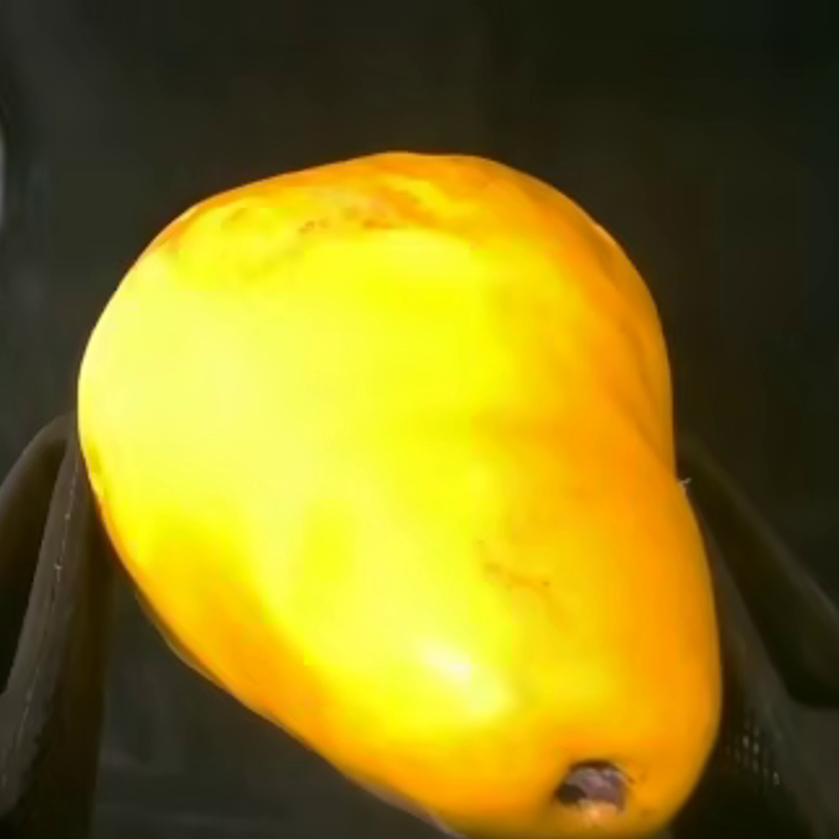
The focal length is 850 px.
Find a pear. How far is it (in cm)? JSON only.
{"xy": [383, 494], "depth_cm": 7.1}
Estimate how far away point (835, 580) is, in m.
0.233
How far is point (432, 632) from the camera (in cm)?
6.6
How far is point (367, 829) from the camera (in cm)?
29.7
